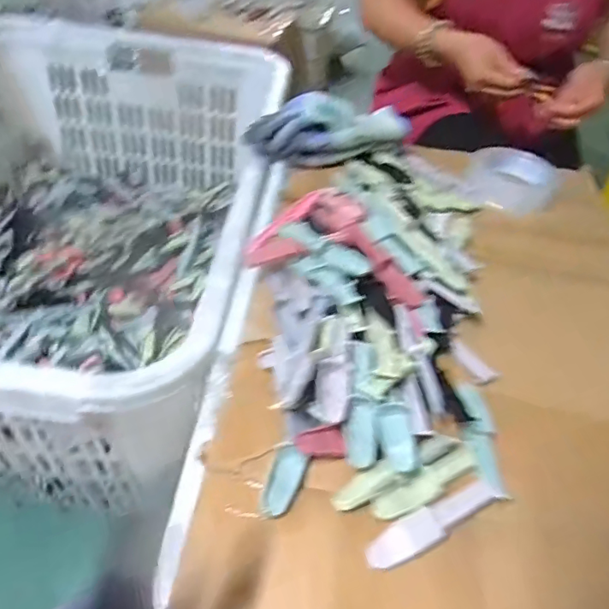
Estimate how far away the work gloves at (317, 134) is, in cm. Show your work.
Edges: (255, 150), (391, 107)
Actual size ≈ 19.1 cm
Apparent size = √((391 - 255)² + (150 - 107)²) = 143 px
Focal length ≈ 510 px
Depth = focal length · actual size / apparent size = 510 · 19.1 / 143 = 68.1 cm
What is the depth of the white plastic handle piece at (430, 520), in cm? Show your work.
Edges: (367, 561), (492, 488)
Actual size ≈ 9.7 cm
Apparent size = √((492 - 367)² + (561 - 488)²) = 145 px
Depth = focal length · actual size / apparent size = 510 · 9.7 / 145 = 34.1 cm
